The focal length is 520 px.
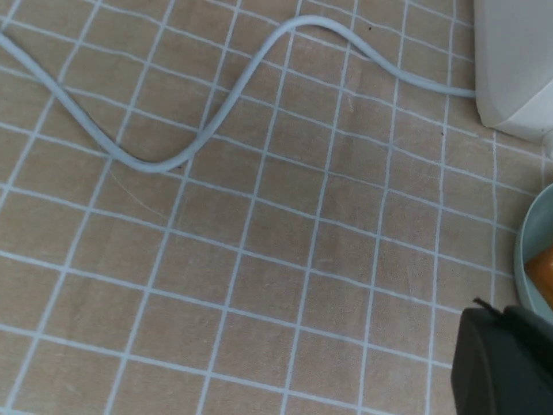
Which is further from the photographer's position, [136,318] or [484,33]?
[484,33]

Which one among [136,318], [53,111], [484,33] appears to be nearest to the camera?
[136,318]

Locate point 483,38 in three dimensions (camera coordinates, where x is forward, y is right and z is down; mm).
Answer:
(442, 177, -144)

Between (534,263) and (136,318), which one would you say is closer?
(136,318)

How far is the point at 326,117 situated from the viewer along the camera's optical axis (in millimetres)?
410

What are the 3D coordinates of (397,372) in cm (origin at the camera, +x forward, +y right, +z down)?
(34.7, 8.2, 11.1)

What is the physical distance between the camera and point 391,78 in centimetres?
44.7

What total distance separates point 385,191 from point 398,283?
0.07m

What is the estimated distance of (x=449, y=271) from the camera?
391mm

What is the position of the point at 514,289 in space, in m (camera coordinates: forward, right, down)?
(0.401, 0.186, 0.064)

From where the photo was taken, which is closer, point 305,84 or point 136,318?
point 136,318

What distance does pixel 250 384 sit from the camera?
31.4cm

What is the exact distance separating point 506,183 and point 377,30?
176 millimetres

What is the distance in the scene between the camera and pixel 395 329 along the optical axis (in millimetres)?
358

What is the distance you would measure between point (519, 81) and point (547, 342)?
1.092ft

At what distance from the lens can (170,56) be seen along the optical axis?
38.9 centimetres

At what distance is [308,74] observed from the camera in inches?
16.56

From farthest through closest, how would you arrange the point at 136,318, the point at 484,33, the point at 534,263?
the point at 484,33 > the point at 534,263 > the point at 136,318

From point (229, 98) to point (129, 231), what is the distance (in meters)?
0.13

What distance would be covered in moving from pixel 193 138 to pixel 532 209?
0.928ft

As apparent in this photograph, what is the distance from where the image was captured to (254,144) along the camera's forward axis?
38.1cm

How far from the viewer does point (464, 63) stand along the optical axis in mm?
481

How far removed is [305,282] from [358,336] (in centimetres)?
5.1
